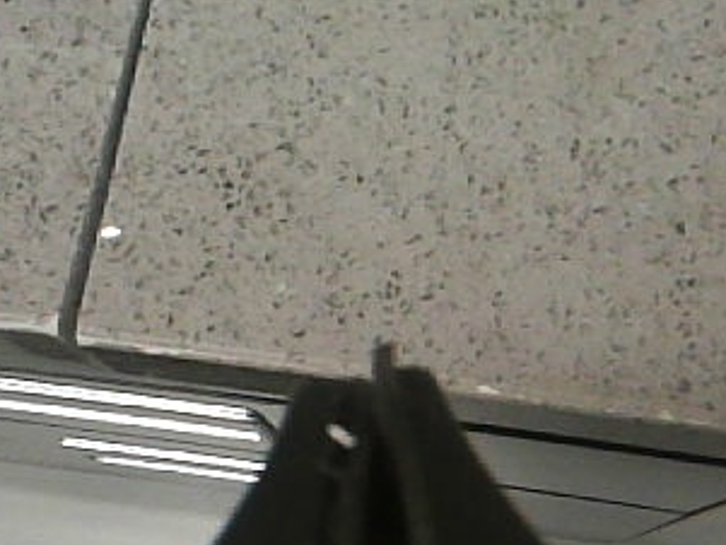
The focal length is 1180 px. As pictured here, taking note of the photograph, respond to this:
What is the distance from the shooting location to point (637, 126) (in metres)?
0.282

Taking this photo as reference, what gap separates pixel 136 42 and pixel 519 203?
10.5 cm

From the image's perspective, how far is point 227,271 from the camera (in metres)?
0.278

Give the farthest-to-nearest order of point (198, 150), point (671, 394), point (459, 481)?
point (198, 150)
point (671, 394)
point (459, 481)

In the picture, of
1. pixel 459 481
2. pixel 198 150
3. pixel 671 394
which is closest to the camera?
pixel 459 481

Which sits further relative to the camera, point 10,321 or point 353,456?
point 10,321

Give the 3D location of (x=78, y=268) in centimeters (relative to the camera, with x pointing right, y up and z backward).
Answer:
(-6.7, 0.1, -28.1)

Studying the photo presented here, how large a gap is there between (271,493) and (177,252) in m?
0.192

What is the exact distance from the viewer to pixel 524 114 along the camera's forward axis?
285 millimetres

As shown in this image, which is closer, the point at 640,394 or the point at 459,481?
the point at 459,481

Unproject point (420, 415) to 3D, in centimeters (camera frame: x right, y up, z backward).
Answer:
(0.5, -1.2, -10.5)

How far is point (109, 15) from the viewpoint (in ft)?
0.976

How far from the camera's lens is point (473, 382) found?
0.269 meters

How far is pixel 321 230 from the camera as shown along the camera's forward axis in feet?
0.918

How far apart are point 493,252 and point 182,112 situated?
83 millimetres

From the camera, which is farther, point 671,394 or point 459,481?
point 671,394

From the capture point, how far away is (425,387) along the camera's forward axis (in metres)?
0.114

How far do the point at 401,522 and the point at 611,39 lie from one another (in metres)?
0.220

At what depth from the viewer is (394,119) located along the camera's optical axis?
28.6 centimetres

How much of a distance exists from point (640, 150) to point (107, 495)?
86.3 centimetres

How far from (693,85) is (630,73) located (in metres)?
0.015

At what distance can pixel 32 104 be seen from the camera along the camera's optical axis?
292mm

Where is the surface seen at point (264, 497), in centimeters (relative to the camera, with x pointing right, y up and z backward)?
(-0.7, -1.7, -9.2)
